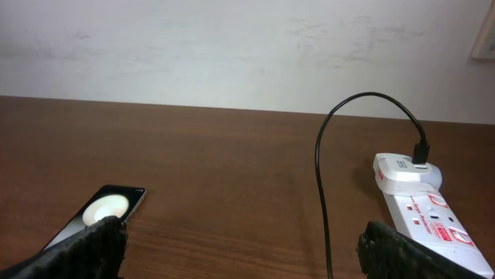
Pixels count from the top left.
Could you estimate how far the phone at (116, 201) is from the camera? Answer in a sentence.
The phone at (116, 201) is at a depth of 34.6 centimeters.
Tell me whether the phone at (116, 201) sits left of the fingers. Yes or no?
yes
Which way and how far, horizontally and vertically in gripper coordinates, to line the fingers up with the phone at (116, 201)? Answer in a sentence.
In the gripper's own frame, pointing the fingers straight at the phone at (116, 201) calls for a shift of 18.0 centimeters left and 15.0 centimeters down.
